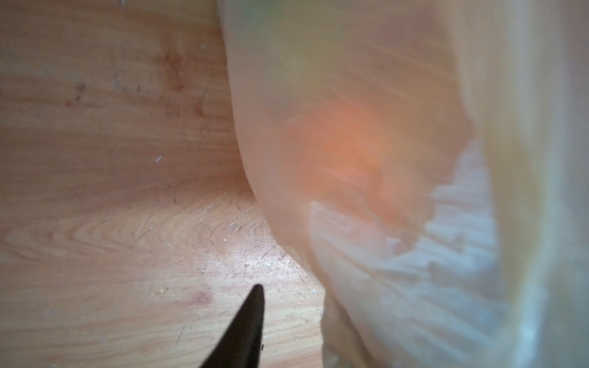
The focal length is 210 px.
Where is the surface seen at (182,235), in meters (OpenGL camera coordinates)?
(-0.092, -0.043, -0.162)

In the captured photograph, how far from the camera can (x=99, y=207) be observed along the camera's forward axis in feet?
0.473

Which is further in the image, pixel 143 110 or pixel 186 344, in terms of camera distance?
pixel 186 344

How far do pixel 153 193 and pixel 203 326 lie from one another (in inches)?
4.35

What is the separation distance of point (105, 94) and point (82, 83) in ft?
0.043

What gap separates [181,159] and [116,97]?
55mm

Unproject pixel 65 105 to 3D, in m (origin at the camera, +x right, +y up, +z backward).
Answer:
(-0.153, 0.043, -0.135)

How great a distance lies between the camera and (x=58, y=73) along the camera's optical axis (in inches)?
5.21

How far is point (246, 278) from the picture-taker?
18.0 centimetres

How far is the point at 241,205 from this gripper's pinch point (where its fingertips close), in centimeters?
9.8

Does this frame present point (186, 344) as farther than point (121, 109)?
Yes

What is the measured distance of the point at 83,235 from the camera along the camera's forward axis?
14.2cm

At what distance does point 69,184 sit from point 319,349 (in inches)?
9.72

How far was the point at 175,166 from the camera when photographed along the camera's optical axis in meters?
0.157

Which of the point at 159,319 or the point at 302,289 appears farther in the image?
the point at 302,289

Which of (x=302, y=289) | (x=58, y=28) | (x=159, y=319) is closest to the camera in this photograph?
(x=58, y=28)

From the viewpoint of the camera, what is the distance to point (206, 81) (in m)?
0.159

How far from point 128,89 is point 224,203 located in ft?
0.328

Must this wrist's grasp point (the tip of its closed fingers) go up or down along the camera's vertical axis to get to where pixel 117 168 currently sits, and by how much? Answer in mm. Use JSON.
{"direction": "up", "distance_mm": 56}

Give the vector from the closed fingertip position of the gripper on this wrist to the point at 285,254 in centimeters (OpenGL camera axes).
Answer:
(-1.2, -1.5, -9.6)

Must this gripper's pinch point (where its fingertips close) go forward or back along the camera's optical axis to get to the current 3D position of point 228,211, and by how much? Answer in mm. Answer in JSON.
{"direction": "forward", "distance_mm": 78}

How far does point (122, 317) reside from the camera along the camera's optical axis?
0.153 m

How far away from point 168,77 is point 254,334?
16.5 cm

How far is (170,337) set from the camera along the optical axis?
16.4cm

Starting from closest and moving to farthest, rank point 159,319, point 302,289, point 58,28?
1. point 58,28
2. point 159,319
3. point 302,289

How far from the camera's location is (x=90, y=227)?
5.64 inches

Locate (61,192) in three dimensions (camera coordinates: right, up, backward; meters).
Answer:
(-0.158, -0.010, -0.137)
